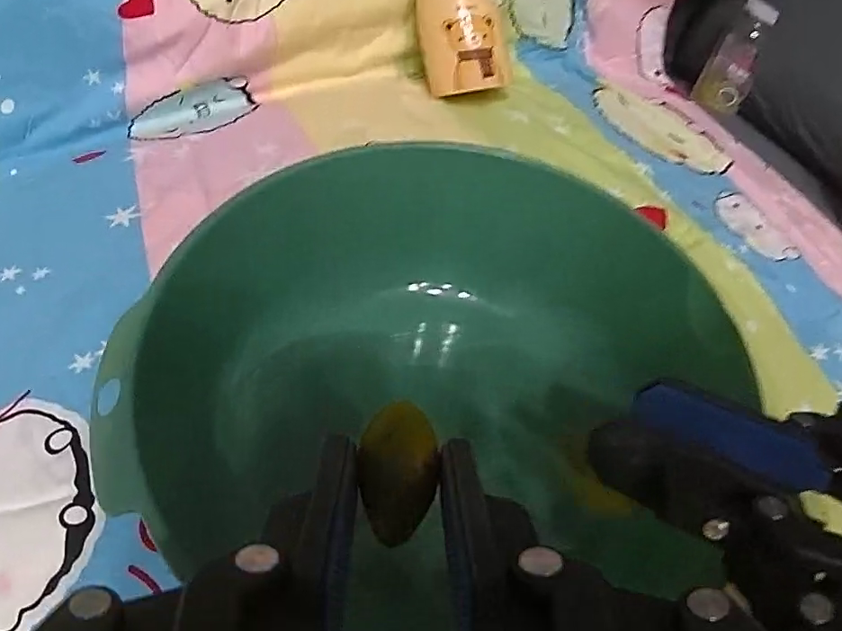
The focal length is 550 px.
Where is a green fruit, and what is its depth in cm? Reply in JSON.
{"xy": [398, 481], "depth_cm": 11.3}
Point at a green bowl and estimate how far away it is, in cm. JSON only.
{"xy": [258, 359], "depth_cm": 22.4}
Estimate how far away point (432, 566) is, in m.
0.18
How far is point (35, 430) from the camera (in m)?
0.21
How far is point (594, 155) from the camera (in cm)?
39.9
